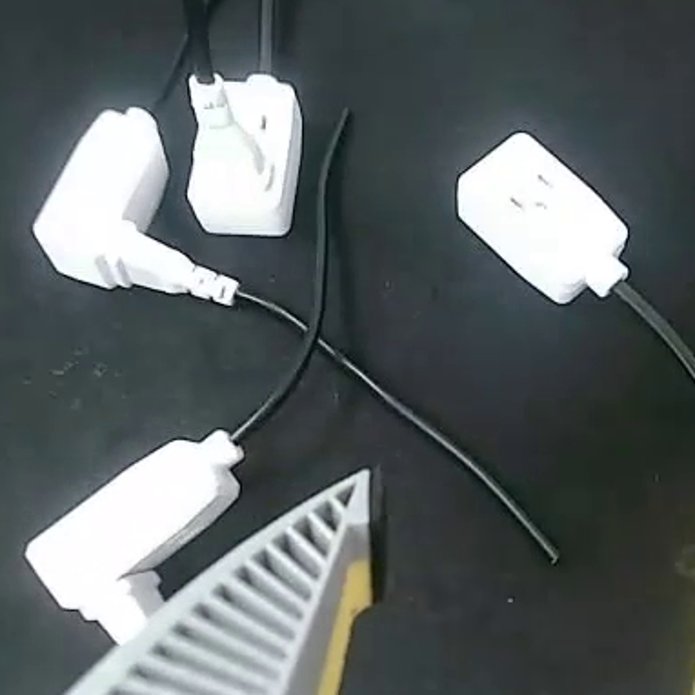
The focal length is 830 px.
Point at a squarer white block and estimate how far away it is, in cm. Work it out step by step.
Location: (246, 151)
Edges: (245, 77), (245, 235)
Size in the image = 235 - 77 = 158 px
Real size: about 5.3 cm
Distance from the camera = focal length * real size / size in the image = 830 * 5.3 / 158 = 27.8 cm
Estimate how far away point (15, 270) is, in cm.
26.8
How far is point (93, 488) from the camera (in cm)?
24.1
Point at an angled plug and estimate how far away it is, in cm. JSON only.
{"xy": [108, 197], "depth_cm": 24.8}
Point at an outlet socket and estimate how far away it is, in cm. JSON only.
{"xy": [541, 213], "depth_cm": 24.8}
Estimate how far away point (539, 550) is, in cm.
23.3
